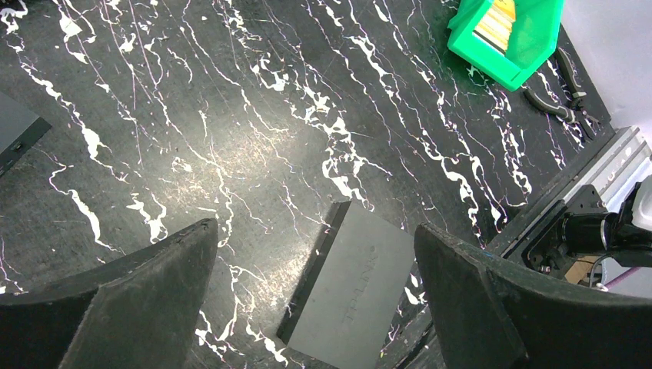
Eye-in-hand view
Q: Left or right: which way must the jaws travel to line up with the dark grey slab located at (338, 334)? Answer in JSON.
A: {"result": "right"}
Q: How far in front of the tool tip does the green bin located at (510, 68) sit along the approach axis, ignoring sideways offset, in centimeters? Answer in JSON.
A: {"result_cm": 33.0}
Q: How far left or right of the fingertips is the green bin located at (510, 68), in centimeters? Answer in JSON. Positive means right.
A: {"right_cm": 26.1}
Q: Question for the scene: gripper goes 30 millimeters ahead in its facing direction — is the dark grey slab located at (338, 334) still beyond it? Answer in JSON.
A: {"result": false}
